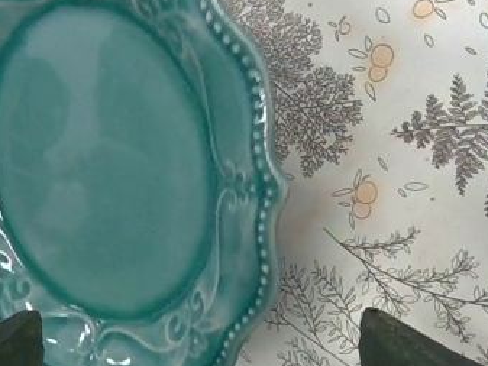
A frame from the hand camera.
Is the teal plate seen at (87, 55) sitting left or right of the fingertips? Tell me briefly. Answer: To center on the teal plate seen at (87, 55), the arm must translate left.
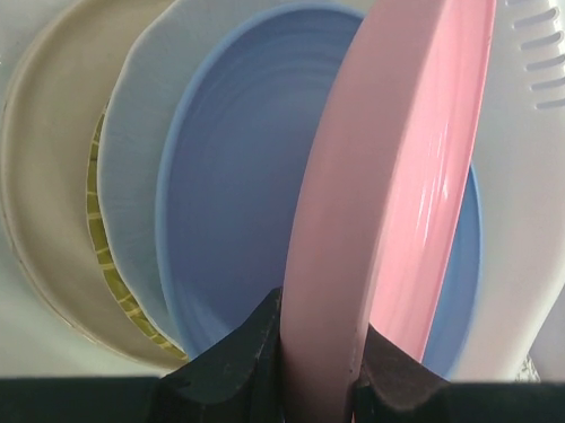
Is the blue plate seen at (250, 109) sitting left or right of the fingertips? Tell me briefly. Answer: To center on the blue plate seen at (250, 109), the arm must translate left.
